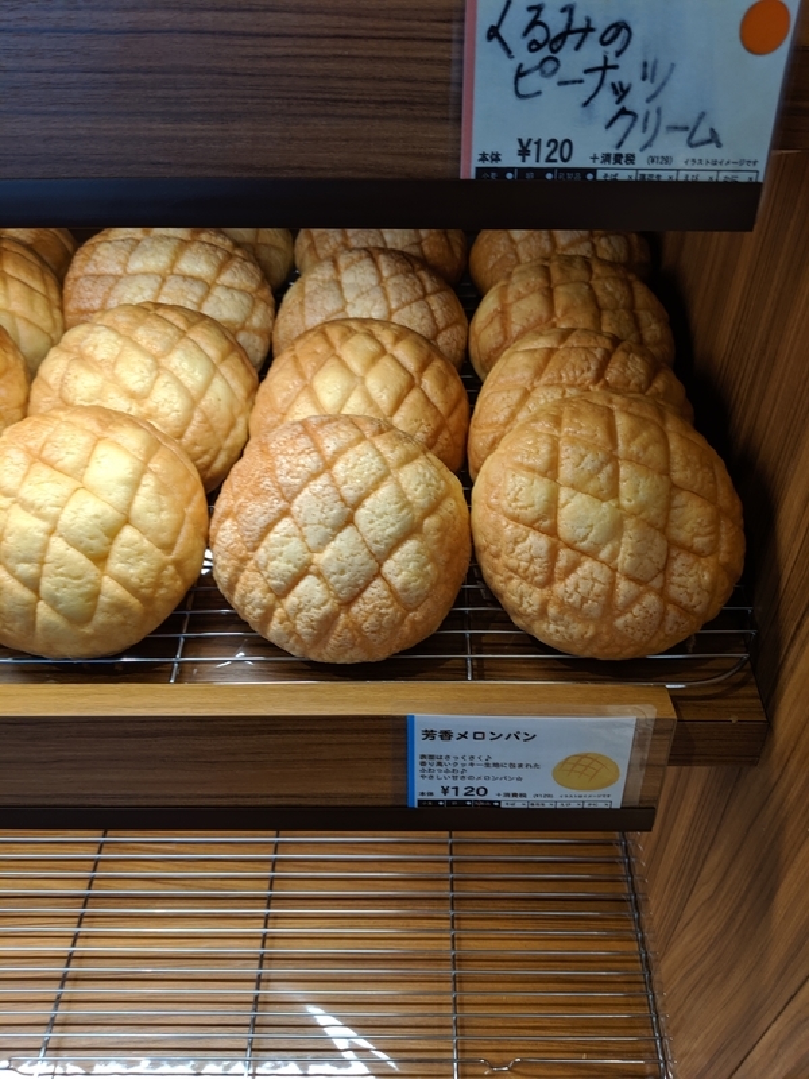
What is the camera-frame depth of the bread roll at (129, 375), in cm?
41.9
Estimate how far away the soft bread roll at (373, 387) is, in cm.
40.8
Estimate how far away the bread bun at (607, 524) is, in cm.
34.6
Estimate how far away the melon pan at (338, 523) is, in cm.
35.3
